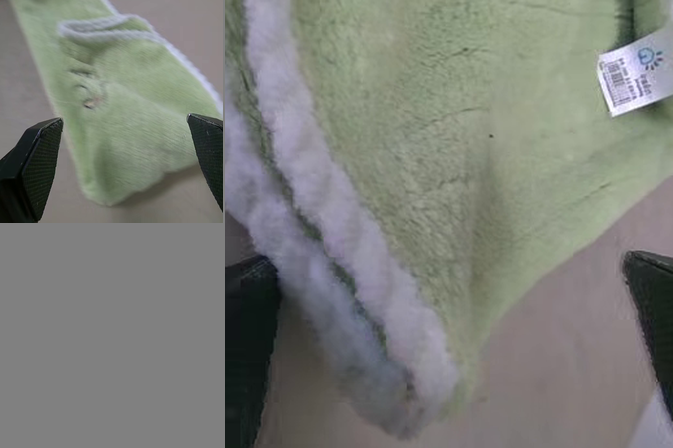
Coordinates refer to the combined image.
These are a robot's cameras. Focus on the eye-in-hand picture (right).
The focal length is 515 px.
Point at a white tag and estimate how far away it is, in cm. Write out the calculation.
Location: (637, 73)
Endpoints: (630, 44), (653, 102)
Size in pixels = sqrt((653 - 630)^2 + (102 - 44)^2) = 62 px
True size: about 2.4 cm
Depth = focal length * true size / size in pixels = 515 * 2.4 / 62 = 19.9 cm
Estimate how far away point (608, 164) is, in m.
0.193
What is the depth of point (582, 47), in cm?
17.8
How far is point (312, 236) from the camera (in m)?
0.084
